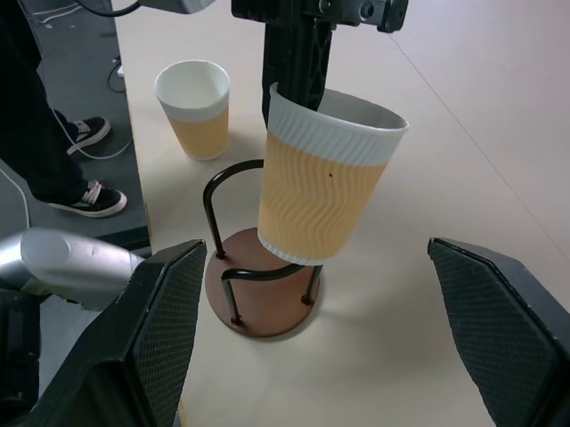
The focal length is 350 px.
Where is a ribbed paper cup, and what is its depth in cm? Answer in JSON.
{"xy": [327, 156], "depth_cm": 16.1}
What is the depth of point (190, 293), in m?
0.089
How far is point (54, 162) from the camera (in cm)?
107.4
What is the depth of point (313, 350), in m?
0.302
